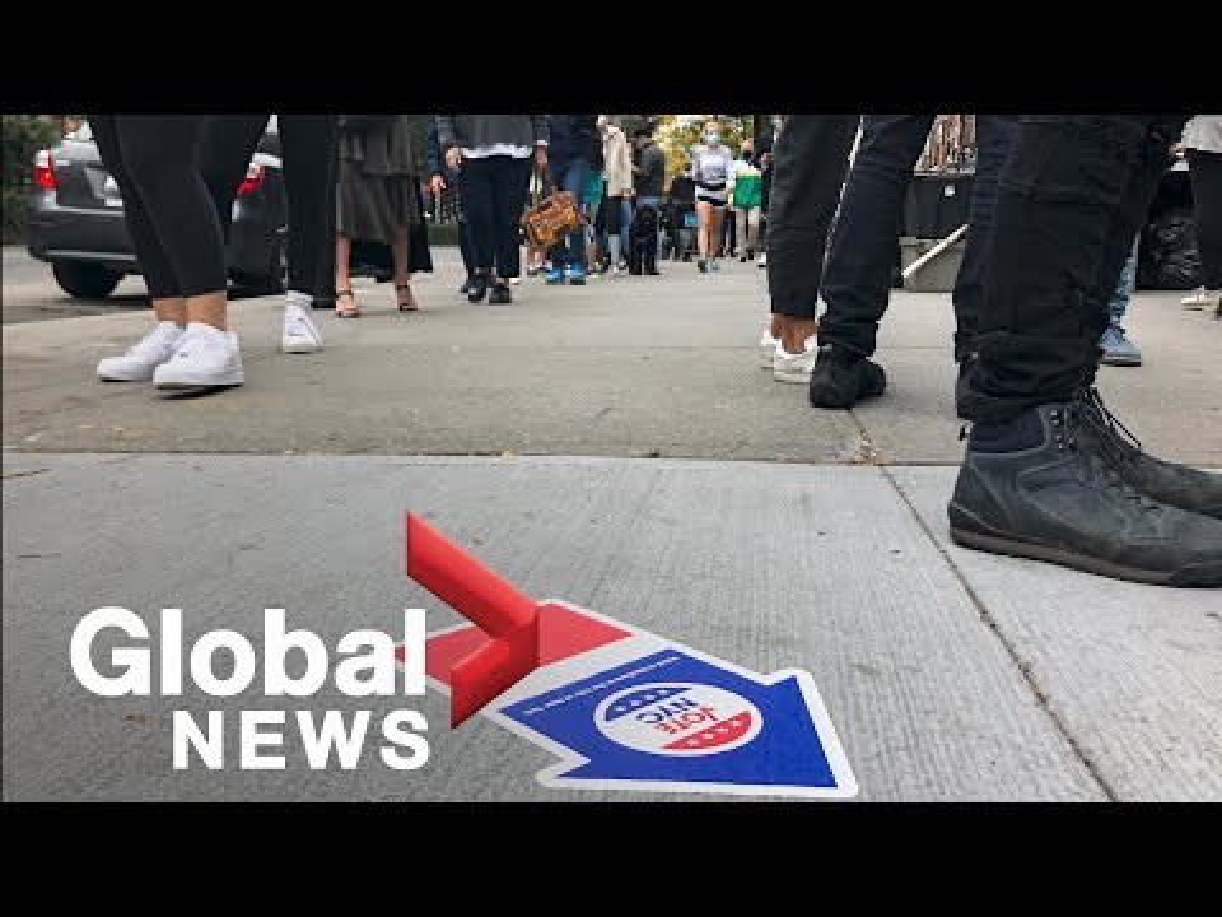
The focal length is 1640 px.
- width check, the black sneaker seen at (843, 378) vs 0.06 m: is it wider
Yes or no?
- Yes.
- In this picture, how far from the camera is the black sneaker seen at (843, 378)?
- 3.56 m.
